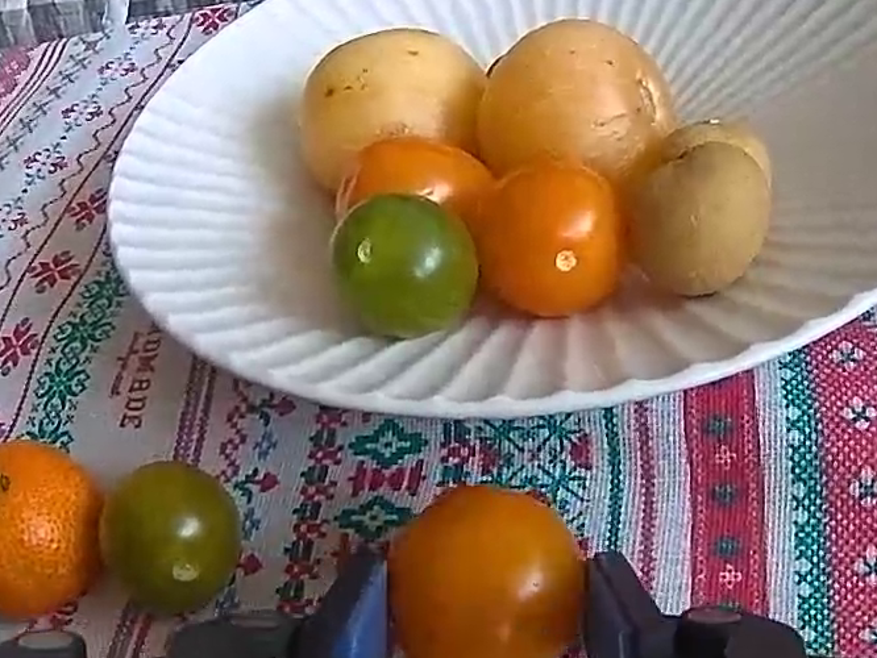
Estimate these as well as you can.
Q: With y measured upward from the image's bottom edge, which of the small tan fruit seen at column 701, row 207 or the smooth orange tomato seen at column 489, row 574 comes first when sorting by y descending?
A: the small tan fruit
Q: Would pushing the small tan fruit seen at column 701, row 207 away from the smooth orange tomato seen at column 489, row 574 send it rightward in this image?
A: yes
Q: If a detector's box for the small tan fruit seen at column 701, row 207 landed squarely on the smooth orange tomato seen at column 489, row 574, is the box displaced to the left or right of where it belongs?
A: left
